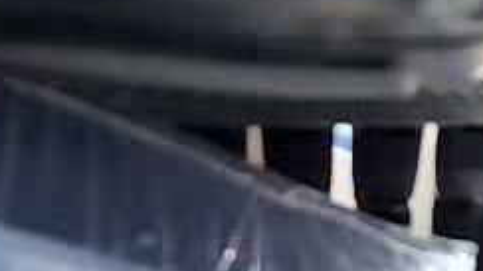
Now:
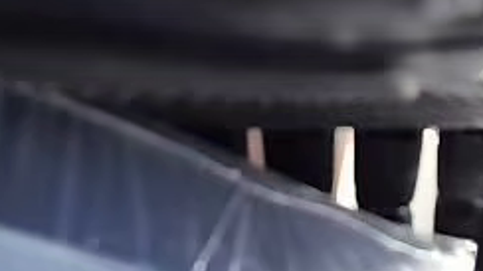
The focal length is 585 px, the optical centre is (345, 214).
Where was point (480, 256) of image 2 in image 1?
on the gripper
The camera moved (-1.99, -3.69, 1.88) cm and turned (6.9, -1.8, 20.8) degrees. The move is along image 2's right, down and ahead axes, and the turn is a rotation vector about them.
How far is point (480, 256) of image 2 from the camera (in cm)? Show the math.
In image 1: it moves with the camera, so can't triangulate
Estimated depth ≈ 7.1 cm
